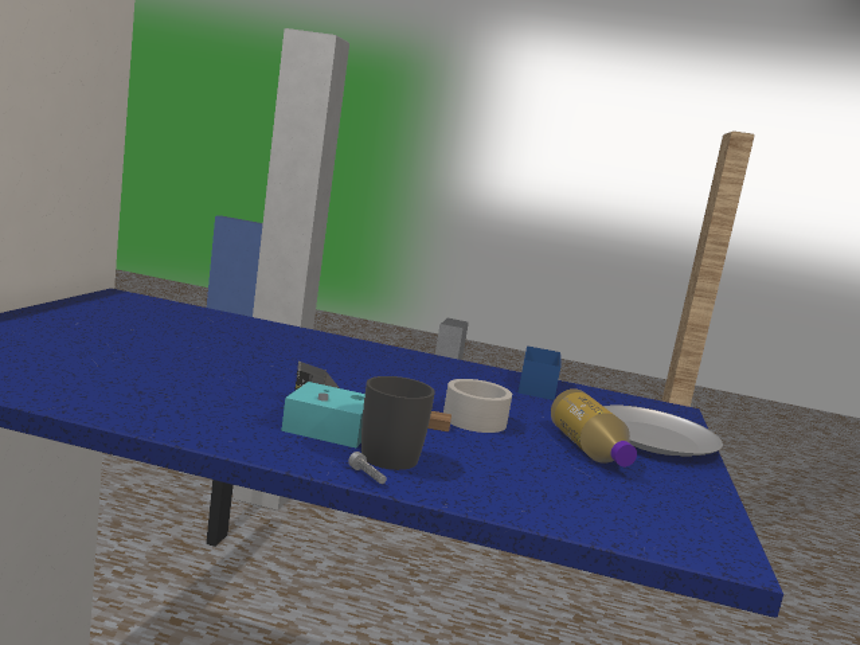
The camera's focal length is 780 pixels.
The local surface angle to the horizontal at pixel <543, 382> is 90 degrees.
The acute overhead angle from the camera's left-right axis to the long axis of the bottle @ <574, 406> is 75 degrees.
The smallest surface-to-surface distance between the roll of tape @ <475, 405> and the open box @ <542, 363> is 14.5cm.
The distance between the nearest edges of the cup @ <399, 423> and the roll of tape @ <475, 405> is 13.2cm.
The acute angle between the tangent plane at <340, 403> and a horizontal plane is 2 degrees.
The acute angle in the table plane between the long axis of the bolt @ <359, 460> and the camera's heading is 39 degrees.
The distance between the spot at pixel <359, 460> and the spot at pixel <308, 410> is 11.2cm.
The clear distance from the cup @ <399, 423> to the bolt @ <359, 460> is 1.2cm.
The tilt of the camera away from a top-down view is 78 degrees.
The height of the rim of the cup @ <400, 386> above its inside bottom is 8.7cm.
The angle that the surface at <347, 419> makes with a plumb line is 1 degree.
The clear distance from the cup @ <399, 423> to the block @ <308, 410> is 0.6cm.
